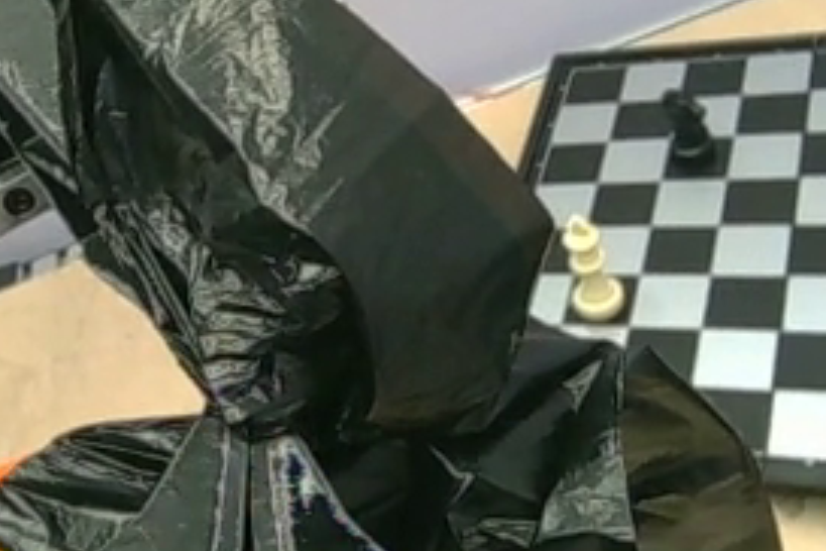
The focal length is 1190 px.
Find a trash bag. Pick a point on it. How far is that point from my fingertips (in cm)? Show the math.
Where the fingertips would meet: pixel (251, 443), depth ≈ 14.9 cm
Trash bag: pixel (270, 168), depth ≈ 13.3 cm
Ahead = object depth - fingertip depth = 13.3 - 14.9 = -1.6 cm
Right of the fingertips ≈ 0.2 cm
Down from the fingertips ≈ -3.3 cm
Distance = √(ahead² + right² + down²) = √((-1.6)² + 0.2² + (-3.3)²) = 3.7 cm
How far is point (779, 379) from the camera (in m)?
0.553
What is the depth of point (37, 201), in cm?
21.8
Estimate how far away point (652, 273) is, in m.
0.624
